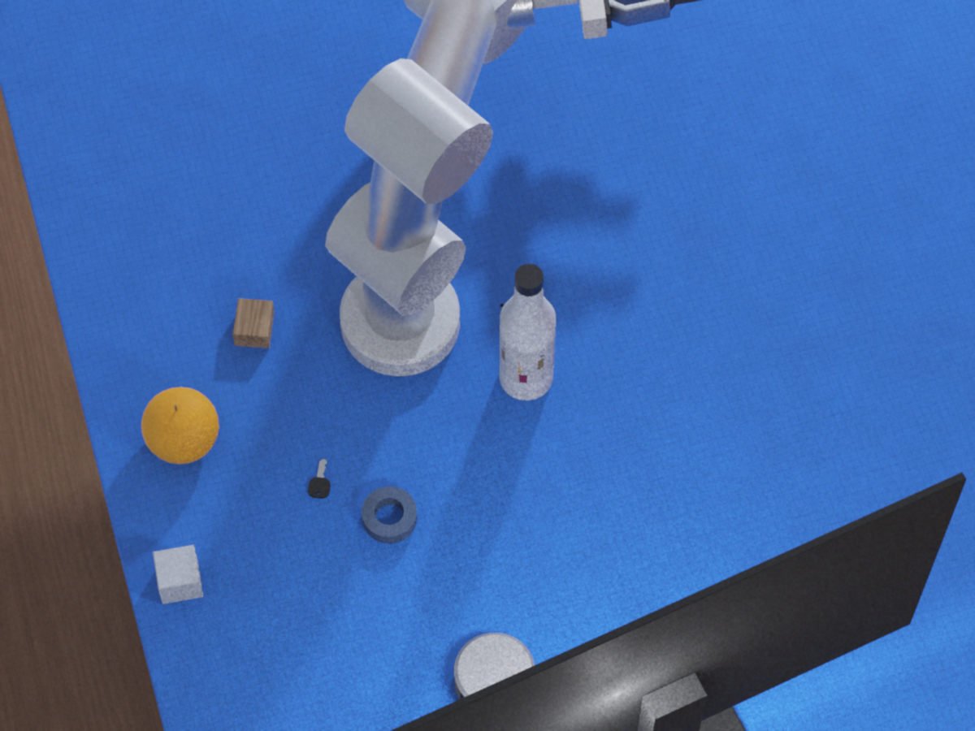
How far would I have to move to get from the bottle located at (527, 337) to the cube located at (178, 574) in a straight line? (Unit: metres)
0.45 meters.
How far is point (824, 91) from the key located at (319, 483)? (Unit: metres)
0.77 meters.
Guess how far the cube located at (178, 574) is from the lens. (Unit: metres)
2.80 meters.
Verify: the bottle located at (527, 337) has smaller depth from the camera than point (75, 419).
Yes.
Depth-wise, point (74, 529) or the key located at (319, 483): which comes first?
The key located at (319, 483).
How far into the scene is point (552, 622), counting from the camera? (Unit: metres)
2.82 meters.
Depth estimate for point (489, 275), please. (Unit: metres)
3.01 meters.
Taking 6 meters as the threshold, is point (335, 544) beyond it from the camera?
No.
